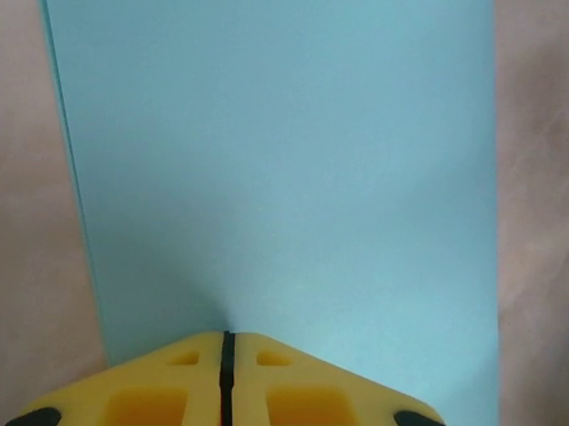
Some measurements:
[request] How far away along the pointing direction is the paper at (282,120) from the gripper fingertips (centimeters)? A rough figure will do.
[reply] 2 centimeters
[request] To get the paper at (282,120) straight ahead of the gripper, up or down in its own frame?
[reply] up
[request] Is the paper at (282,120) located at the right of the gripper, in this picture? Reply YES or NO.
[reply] YES
